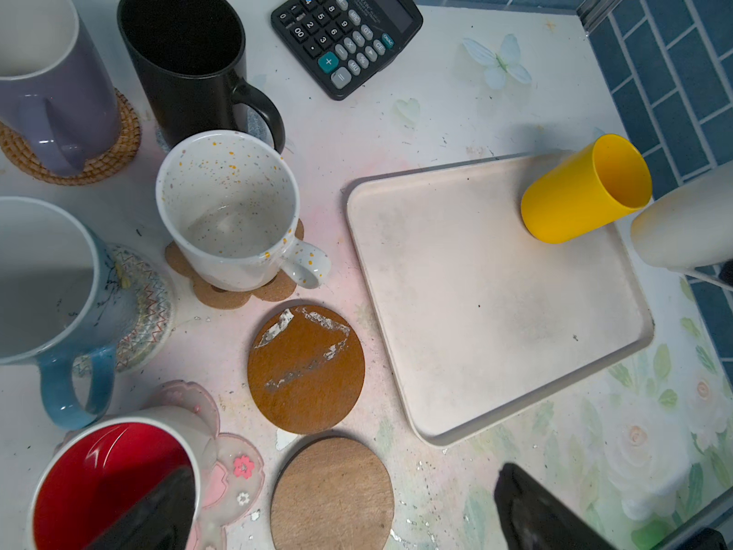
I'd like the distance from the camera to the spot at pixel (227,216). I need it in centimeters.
~28.2 centimeters.
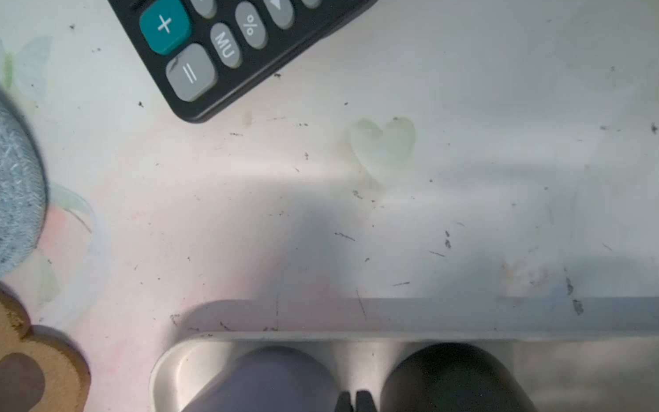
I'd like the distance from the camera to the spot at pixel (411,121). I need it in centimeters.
~15.5 centimeters.
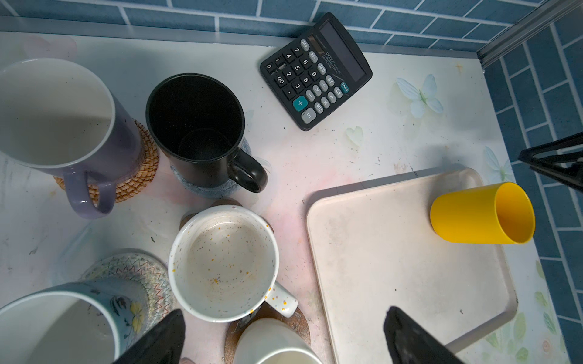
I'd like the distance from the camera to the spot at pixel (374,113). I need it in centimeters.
~37.4 centimeters.
